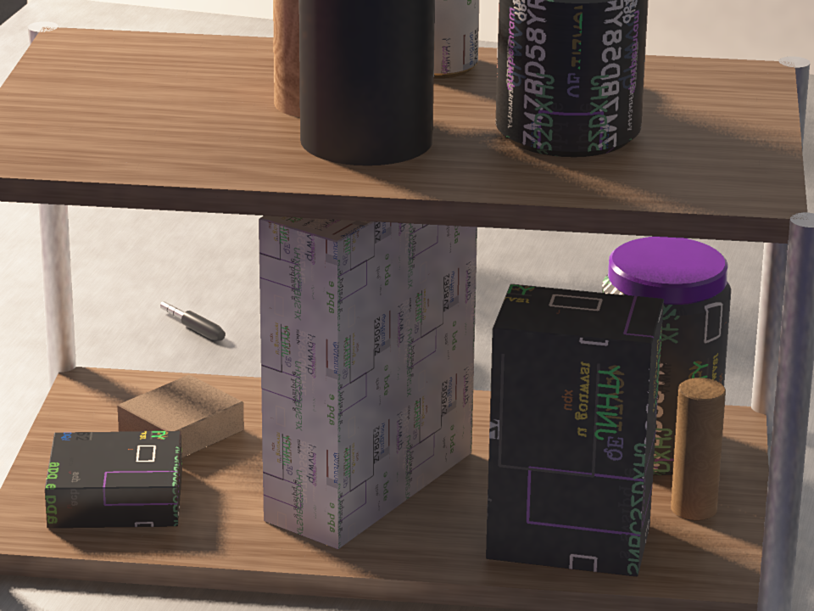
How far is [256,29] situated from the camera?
8.146ft

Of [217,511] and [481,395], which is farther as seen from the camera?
[481,395]

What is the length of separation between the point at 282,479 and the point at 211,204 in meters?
0.217

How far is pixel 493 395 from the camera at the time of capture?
1519 mm

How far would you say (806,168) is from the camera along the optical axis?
7.151 ft

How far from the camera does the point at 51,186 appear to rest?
4.777ft

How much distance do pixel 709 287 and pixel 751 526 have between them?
6.12 inches

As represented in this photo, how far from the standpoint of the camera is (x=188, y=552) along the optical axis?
1.574 metres

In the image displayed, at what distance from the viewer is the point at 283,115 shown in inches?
60.94

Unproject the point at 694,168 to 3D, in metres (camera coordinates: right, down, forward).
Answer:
(0.169, -0.081, 1.480)

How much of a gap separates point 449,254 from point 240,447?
0.213 metres

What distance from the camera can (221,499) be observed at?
5.359ft

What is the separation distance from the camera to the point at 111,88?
5.204 feet

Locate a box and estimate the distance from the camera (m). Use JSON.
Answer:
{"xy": [185, 413], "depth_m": 1.690}

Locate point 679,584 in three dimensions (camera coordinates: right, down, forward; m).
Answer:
(0.168, 0.171, 1.547)

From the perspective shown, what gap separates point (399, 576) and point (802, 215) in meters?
0.341

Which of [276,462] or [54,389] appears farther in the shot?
[54,389]
